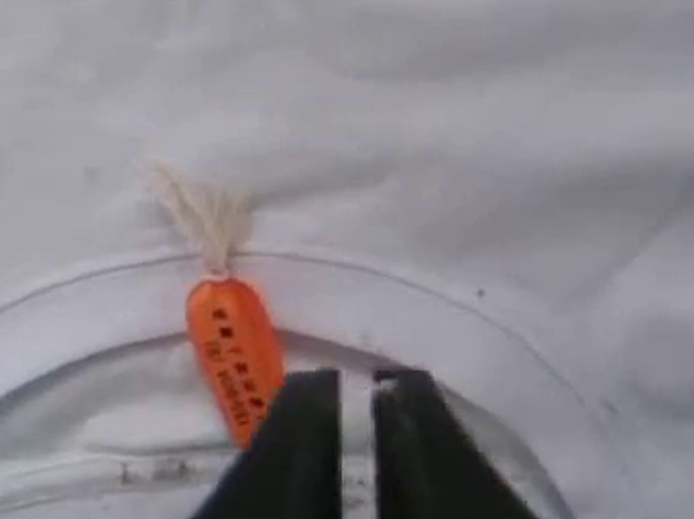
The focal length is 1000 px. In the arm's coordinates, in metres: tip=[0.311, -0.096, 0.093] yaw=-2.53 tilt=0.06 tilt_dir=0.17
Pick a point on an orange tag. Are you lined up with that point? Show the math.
Orange tag: pixel (233, 334)
Going straight down, the gripper lands at: (378, 156)
Gap right in the image ≈ -0.032 m
Gap up in the image ≈ -0.041 m
Image right, in the arm's axes = (cos(yaw), sin(yaw)) = (cos(-2.53), sin(-2.53)) = (-0.819, -0.574)
Image up, in the arm's axes = (-sin(yaw), cos(yaw)) = (0.574, -0.819)
Move = gap right * image right + gap up * image up = -0.032 * (-0.819, -0.574) + (-0.041) * (0.574, -0.819) = (0.003, 0.052) m
New position = tip + move = (0.311, -0.096) + (0.003, 0.052) = (0.314, -0.044) m
Distance to move = sqrt(0.003^2 + 0.052^2) = 0.052 m
Lined up (within 0.02 m)? 0.052 >= 0.02, so no
